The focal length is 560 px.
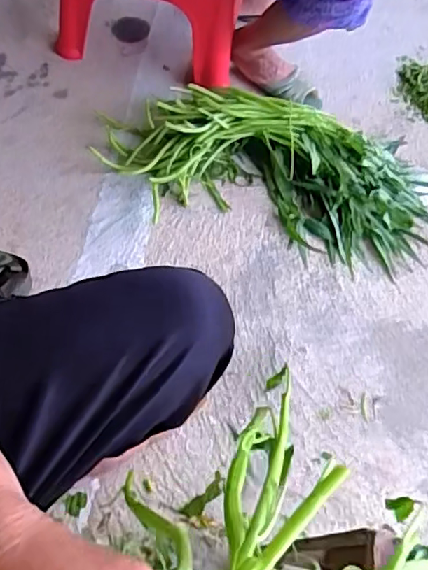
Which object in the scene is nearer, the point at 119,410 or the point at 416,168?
the point at 119,410

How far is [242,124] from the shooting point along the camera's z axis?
3.591 ft

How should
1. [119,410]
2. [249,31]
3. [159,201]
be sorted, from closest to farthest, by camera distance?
[119,410], [159,201], [249,31]

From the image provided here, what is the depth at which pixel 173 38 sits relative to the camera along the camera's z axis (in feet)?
4.282

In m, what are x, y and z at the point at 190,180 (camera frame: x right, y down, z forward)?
(-0.049, -0.211, 1.098)

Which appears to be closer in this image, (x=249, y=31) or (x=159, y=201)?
(x=159, y=201)

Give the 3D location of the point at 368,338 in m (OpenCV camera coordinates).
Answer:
(0.264, 0.087, 1.037)

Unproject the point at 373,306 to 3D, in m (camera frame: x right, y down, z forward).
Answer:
(0.282, 0.033, 1.066)

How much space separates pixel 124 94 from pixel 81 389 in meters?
0.884

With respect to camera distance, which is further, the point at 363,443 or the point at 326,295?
the point at 326,295

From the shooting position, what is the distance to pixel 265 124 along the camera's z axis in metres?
1.102

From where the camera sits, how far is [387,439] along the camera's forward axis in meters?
0.952

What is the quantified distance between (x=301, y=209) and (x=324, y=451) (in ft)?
1.485

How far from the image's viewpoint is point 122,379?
0.458 metres

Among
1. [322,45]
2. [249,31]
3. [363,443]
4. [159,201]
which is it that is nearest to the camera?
[363,443]

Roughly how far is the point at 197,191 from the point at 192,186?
0.045 ft

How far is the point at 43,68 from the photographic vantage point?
118.8cm

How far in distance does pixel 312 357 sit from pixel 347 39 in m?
0.808

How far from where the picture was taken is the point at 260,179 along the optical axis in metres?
1.155

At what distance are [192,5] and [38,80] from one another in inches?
15.46

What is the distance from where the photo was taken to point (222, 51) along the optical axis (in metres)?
1.151

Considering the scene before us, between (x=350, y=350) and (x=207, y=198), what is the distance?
380 mm

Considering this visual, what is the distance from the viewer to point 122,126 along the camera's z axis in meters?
1.129
